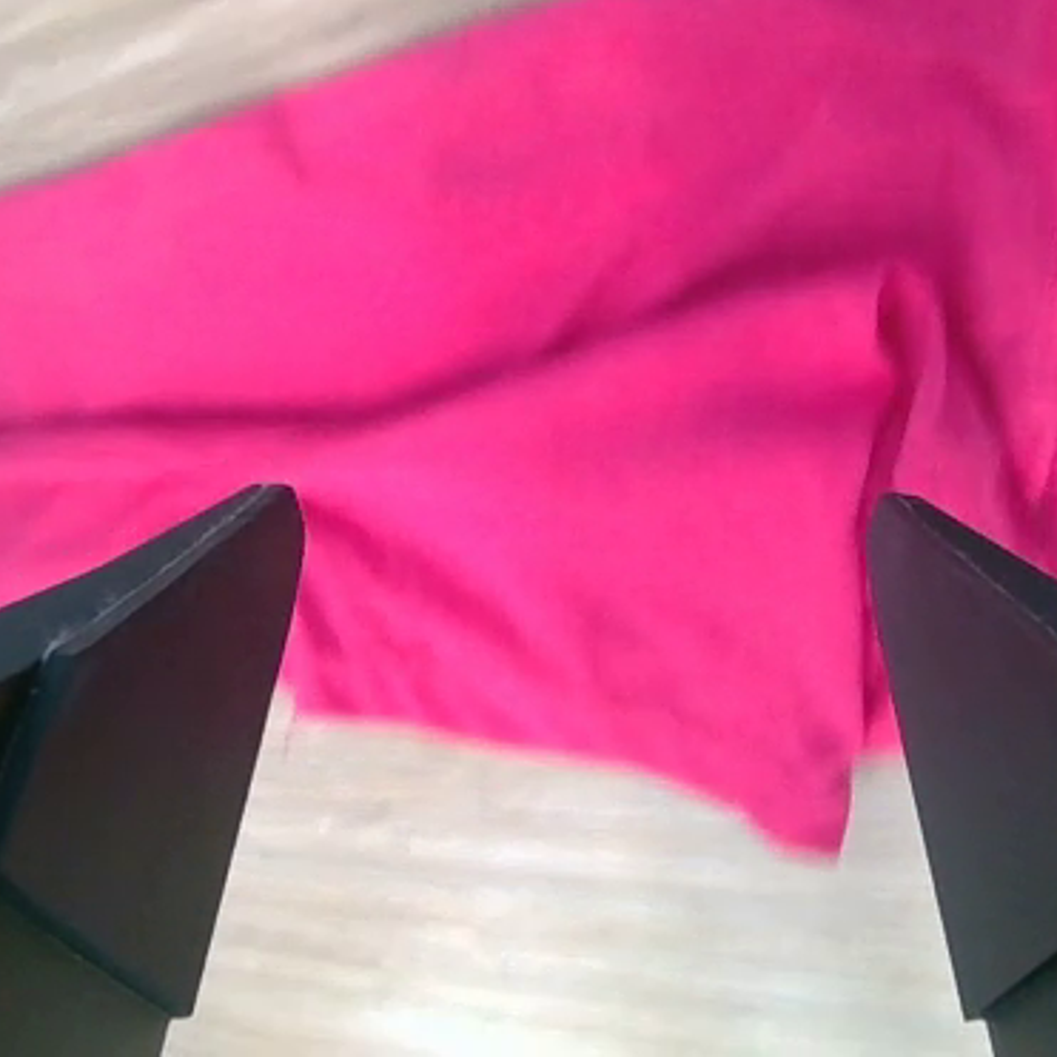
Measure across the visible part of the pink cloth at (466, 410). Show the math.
True size: about 18.9 cm
Edges: (346, 76), (590, 754)
Apparent size = sqrt((590 - 346)^2 + (754 - 76)^2) = 721 px
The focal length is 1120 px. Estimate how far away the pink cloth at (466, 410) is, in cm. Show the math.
Distance = focal length * true size / apparent size = 1120 * 18.9 / 721 = 29.4 cm
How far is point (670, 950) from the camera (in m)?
0.32
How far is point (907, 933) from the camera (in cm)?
28.4
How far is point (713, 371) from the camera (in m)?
0.26
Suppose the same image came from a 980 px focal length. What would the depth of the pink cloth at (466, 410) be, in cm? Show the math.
Distance = focal length * true size / apparent size = 980 * 18.9 / 721 = 25.7 cm
